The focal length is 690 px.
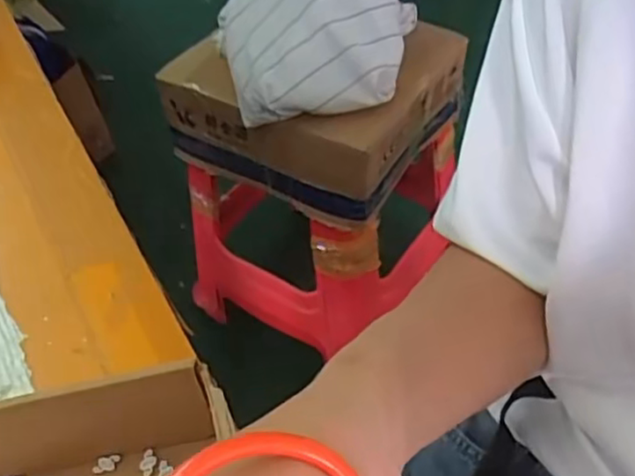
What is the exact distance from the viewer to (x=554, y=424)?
0.425 metres

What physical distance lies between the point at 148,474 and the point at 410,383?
166mm

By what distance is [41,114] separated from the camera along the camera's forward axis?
55.1 cm

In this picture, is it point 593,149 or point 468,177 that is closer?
point 593,149

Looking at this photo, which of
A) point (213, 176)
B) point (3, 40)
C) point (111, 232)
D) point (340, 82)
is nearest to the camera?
point (111, 232)

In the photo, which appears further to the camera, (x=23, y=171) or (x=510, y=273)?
(x=23, y=171)

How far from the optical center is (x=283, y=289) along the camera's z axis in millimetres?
1071

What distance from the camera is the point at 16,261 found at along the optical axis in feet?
1.500

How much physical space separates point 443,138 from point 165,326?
0.687m

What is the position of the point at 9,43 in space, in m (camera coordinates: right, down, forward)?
(-0.294, -0.186, 0.657)

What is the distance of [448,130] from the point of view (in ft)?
3.351

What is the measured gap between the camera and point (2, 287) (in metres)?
0.445

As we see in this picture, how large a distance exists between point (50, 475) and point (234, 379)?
3.576ft

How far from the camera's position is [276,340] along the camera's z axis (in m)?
1.432

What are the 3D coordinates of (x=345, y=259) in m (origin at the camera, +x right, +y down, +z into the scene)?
(0.038, 0.030, 0.949)

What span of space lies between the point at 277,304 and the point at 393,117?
401 millimetres

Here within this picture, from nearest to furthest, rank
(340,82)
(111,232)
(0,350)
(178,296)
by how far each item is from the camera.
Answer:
(0,350)
(111,232)
(340,82)
(178,296)

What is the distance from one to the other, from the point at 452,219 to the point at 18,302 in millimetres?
274

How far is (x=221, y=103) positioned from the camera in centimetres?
91.1

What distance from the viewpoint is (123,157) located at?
1708 mm

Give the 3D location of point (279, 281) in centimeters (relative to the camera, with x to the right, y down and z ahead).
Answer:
(-5.9, 6.8, 107.7)

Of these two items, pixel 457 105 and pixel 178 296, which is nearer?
pixel 457 105

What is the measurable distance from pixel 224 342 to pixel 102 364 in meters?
1.014
